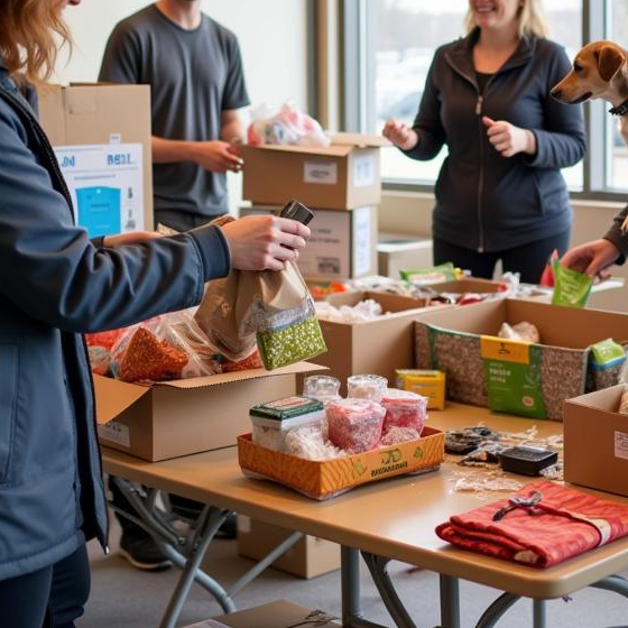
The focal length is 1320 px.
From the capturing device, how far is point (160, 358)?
2.26m

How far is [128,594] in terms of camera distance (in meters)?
3.60

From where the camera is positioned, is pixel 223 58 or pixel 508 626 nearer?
pixel 508 626

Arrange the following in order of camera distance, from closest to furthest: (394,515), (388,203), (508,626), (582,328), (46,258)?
(46,258) < (394,515) < (582,328) < (508,626) < (388,203)

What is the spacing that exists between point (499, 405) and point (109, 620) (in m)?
1.36

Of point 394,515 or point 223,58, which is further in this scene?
point 223,58

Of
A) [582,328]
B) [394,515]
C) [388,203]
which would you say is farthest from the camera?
[388,203]

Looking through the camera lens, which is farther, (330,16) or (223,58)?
(330,16)

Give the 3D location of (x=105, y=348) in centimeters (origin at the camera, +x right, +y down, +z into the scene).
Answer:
(-38, 6, 244)

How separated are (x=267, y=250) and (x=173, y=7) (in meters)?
2.48

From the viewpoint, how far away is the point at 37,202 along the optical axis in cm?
168

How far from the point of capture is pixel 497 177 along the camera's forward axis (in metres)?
3.77

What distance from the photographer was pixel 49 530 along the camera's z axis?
176 centimetres

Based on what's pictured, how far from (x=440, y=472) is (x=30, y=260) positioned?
0.85 metres

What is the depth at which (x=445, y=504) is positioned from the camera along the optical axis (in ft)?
6.67

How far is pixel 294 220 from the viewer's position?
2.07 meters

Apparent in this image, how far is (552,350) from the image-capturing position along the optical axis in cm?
247

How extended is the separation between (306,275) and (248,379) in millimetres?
1648

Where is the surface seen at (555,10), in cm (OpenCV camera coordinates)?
(101, -126, 537)

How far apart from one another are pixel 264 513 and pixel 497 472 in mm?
427

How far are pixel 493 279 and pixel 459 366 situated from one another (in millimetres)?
1223

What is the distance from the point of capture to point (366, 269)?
13.2 ft

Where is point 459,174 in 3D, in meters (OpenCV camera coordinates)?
(0.43, -0.41, 3.87)
